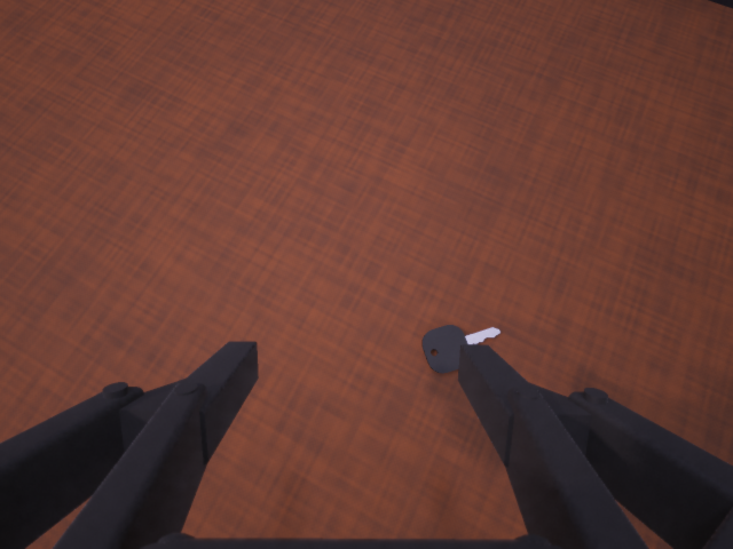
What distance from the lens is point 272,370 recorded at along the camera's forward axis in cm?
19.8

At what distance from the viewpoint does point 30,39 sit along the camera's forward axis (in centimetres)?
26.7

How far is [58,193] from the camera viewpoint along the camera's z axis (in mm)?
230

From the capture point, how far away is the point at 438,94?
252 mm

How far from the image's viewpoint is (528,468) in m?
0.065

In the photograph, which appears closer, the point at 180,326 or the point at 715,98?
the point at 180,326

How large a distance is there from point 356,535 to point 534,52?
1.092 ft

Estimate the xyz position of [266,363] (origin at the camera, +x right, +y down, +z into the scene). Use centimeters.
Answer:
(-5.6, 5.0, 19.9)

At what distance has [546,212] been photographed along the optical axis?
0.225 meters

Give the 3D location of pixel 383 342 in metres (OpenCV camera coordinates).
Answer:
(0.009, 0.039, 0.202)

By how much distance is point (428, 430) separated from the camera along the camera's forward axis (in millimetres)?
189

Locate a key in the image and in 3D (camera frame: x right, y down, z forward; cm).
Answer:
[450, 345], at (4.7, 4.0, 19.9)

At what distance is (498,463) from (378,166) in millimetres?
188

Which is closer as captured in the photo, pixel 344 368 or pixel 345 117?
pixel 344 368

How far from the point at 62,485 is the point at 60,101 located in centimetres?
29.5

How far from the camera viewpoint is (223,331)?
0.204 metres

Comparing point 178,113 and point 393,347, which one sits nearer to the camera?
point 393,347

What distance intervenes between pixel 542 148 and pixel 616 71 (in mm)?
90
